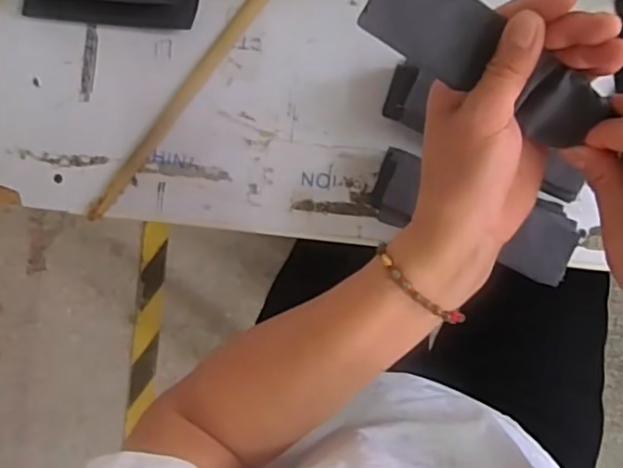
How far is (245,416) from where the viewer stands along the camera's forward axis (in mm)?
364

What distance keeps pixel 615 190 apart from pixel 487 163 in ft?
0.239

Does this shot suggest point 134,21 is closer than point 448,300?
No

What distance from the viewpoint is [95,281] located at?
134.5 centimetres

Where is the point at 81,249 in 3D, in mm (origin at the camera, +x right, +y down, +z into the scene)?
(-507, 35, 1342)

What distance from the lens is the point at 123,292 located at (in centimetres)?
134.0

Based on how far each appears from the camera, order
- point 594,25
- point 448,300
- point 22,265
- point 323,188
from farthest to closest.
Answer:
point 22,265 > point 323,188 > point 448,300 > point 594,25

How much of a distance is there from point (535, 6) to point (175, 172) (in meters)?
0.327

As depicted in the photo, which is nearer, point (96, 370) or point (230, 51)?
point (230, 51)

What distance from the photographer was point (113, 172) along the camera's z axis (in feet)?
1.751

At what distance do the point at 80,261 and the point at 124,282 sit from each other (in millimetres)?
110

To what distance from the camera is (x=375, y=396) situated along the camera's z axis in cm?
46.4

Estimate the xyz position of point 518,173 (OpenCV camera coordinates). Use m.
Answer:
(0.113, -0.033, 0.328)

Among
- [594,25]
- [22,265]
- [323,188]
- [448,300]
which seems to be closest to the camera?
[594,25]

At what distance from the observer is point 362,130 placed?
0.514 metres

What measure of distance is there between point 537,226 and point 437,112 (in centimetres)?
18.2

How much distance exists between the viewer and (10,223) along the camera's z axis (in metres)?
1.349

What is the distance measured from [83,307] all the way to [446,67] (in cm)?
120.0

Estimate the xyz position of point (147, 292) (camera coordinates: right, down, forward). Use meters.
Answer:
(-0.361, 0.129, 1.334)

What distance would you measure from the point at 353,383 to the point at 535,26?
0.225 metres

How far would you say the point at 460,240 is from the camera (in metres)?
0.328

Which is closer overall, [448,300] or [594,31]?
[594,31]

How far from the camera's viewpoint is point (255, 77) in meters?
0.524
